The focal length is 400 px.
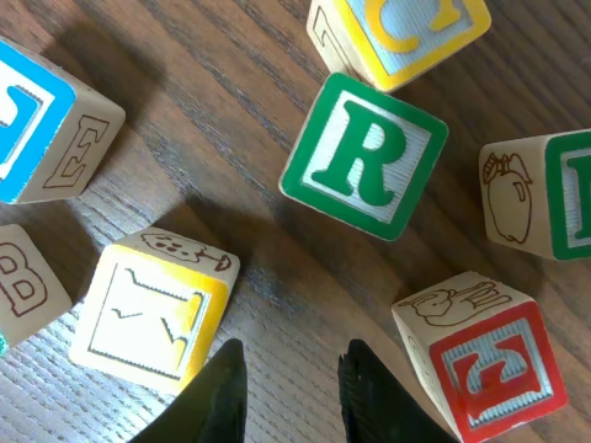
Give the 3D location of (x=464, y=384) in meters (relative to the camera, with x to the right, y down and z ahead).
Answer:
(0.041, 0.040, 0.097)

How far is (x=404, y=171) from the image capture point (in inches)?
3.54

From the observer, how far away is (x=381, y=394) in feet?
0.22

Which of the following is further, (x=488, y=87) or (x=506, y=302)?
(x=488, y=87)

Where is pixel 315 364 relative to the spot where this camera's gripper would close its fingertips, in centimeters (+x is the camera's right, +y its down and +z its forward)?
(0.8, 1.1, 3.1)

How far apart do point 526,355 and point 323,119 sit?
75 millimetres

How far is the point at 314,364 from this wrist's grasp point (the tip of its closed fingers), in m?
0.03

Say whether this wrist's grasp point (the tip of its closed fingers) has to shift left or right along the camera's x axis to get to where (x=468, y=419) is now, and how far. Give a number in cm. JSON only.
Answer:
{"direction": "right", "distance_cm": 4.4}

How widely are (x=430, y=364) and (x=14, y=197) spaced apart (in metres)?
0.10

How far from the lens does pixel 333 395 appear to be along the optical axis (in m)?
0.13

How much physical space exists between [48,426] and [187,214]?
3.19 inches

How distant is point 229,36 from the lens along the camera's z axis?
114 millimetres

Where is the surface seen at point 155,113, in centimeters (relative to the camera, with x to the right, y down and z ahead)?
(-4.0, -3.1, 11.5)

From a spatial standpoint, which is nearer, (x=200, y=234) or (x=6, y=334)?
(x=6, y=334)

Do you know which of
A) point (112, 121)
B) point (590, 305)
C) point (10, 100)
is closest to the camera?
point (10, 100)

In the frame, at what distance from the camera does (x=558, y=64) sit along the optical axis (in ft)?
0.39

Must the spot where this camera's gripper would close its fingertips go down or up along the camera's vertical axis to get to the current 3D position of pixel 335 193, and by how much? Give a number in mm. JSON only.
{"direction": "up", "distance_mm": 40}

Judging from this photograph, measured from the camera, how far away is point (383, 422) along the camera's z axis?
6.1cm

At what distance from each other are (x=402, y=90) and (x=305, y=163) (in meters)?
0.05

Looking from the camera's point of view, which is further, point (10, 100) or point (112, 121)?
point (112, 121)

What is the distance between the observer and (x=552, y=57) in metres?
0.12

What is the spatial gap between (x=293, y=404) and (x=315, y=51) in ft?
0.35

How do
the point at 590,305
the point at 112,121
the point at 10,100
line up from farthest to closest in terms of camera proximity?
the point at 590,305 > the point at 112,121 > the point at 10,100

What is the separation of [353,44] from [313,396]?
0.10 metres

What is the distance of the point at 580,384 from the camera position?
5.18 inches

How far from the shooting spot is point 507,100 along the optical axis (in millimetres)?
120

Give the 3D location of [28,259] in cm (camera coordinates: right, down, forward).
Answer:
(-7.5, 1.0, 11.0)
